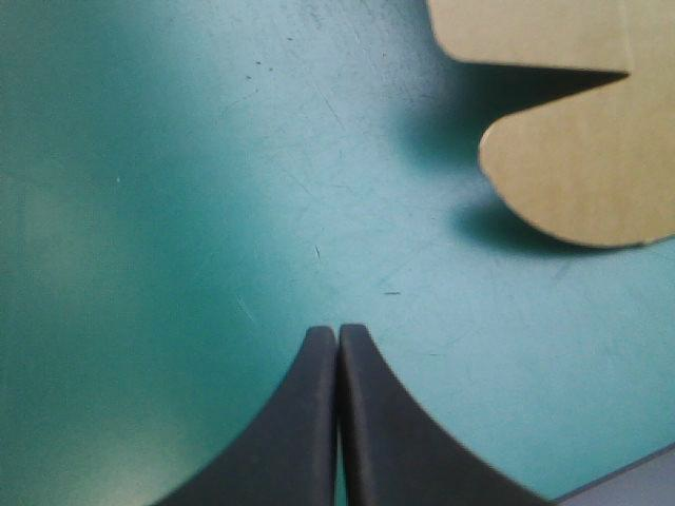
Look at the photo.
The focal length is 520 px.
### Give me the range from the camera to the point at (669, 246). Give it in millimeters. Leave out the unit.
307

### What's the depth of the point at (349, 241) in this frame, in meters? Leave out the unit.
0.318

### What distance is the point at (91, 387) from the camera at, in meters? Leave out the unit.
0.297

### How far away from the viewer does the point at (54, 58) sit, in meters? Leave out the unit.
0.376

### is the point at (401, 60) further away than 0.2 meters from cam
Yes.

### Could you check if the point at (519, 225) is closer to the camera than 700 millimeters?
Yes.

